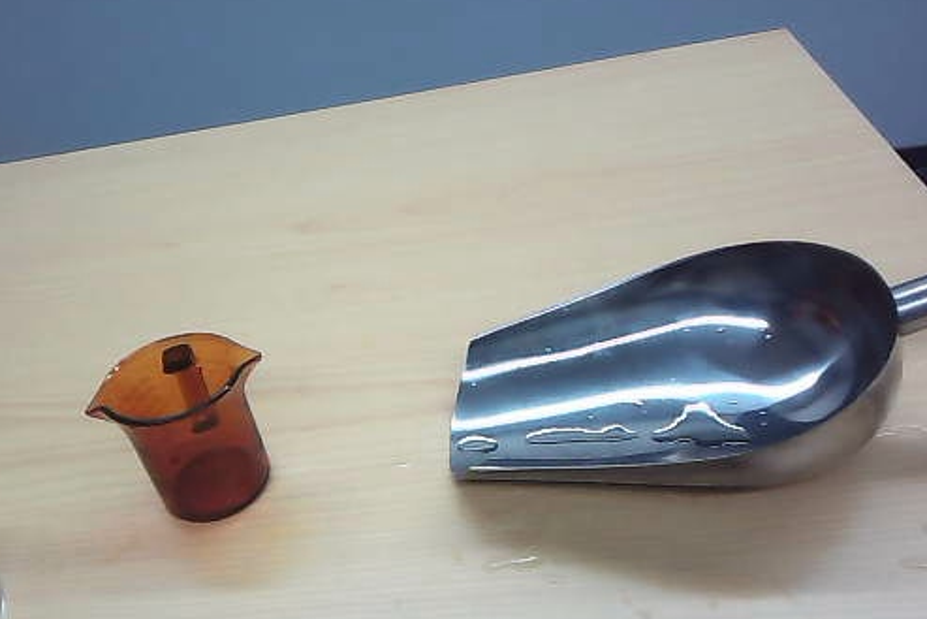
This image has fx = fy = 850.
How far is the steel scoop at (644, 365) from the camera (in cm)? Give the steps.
True size ~ 16.5 cm
Edge pixels: (463, 365), (901, 365)
Apparent size = 901 - 463 = 438 px
Depth = focal length * true size / apparent size = 850 * 16.5 / 438 = 32.0 cm
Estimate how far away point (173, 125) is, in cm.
71.8
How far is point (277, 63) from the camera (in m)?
0.681
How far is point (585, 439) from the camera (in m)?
0.346
